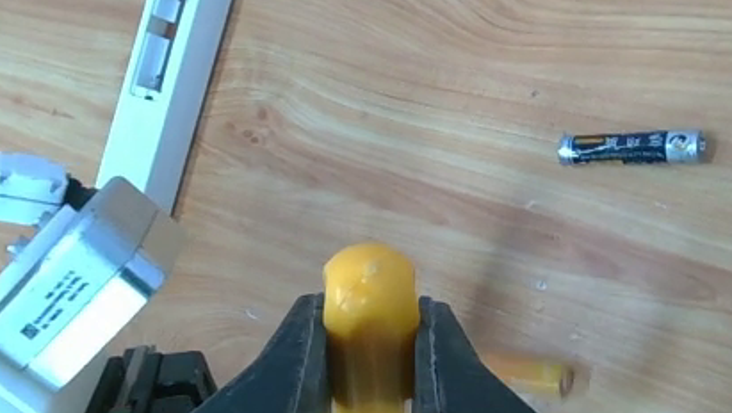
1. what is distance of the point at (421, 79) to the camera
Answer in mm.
287 millimetres from the camera.
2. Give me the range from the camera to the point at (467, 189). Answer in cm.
Around 26.9 centimetres.
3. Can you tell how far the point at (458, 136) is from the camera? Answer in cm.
It's 27.4 centimetres away.
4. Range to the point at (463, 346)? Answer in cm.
11.4 centimetres or so.
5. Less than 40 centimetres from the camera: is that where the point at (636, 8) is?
Yes.
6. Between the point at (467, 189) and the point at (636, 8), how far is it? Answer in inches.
I get 3.2 inches.
